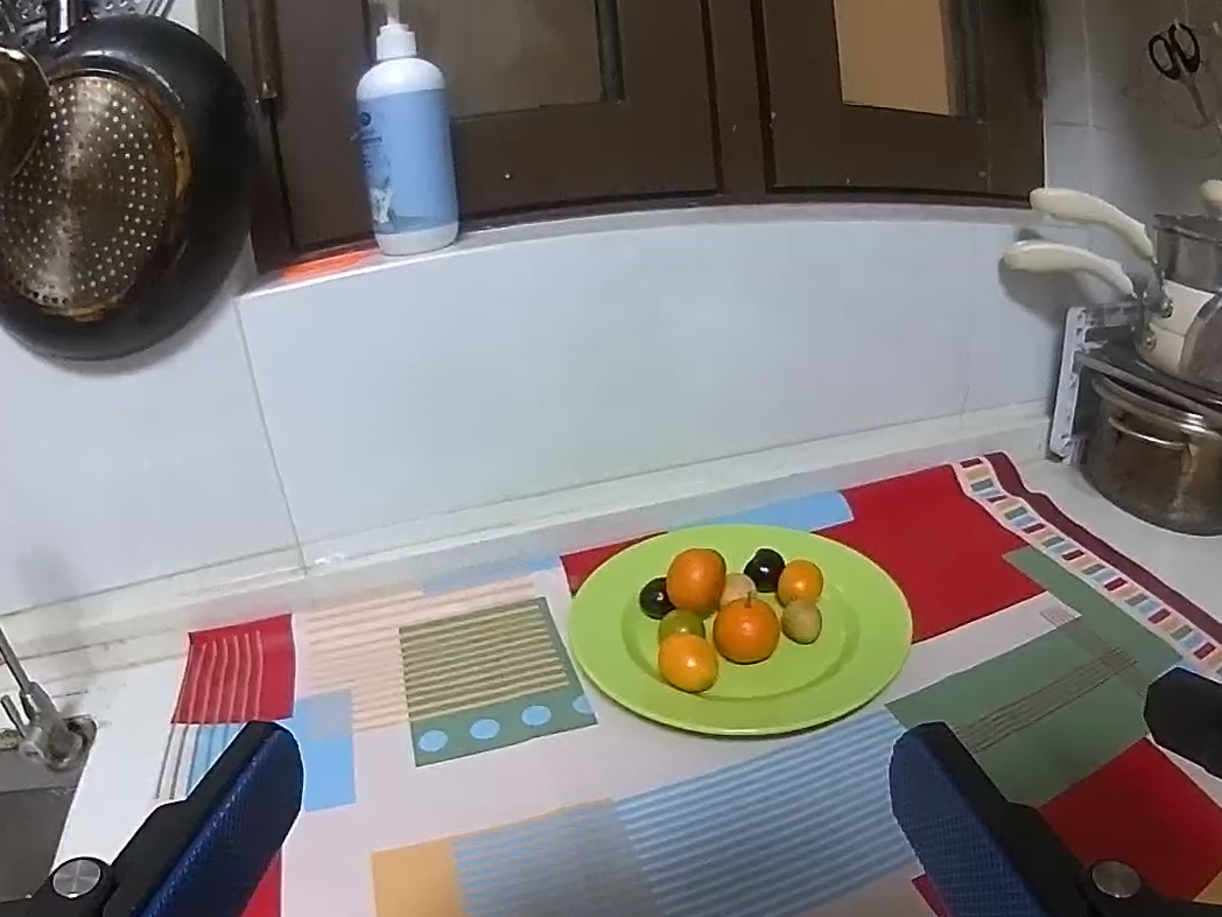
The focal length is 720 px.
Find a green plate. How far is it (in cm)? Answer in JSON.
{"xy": [821, 681], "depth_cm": 39.3}
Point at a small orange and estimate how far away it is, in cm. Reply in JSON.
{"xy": [685, 656], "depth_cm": 39.5}
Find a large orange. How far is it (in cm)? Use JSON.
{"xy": [697, 571], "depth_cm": 43.7}
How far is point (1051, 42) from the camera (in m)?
0.495
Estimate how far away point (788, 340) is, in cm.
52.3
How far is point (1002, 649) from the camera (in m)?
0.404
